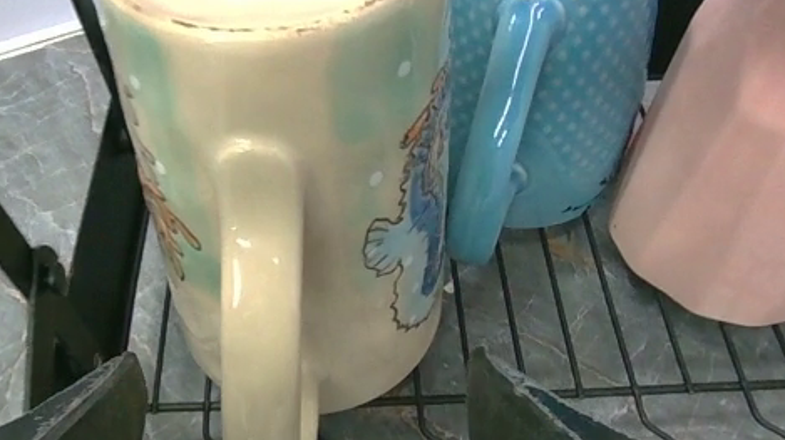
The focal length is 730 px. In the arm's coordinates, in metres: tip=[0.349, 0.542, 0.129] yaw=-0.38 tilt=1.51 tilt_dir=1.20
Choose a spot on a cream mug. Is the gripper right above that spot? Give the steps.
Cream mug: pixel (307, 136)
Spot straight below the gripper: (305, 400)
Gap right in the image ≈ 0.001 m
Gap up in the image ≈ 0.035 m
Image right, in the arm's axes = (cos(yaw), sin(yaw)) = (cos(-0.38), sin(-0.38)) = (0.929, -0.371)
Image up, in the arm's axes = (-sin(yaw), cos(yaw)) = (0.371, 0.929)
Move = gap right * image right + gap up * image up = 0.001 * (0.929, -0.371) + 0.035 * (0.371, 0.929) = (0.014, 0.032) m
Target = tip + move = (0.349, 0.542) + (0.014, 0.032) = (0.363, 0.574) m
Length of the move = sqrt(0.014^2 + 0.032^2) = 0.035 m
Lined up (within 0.02 m)? 0.035 >= 0.02, so no
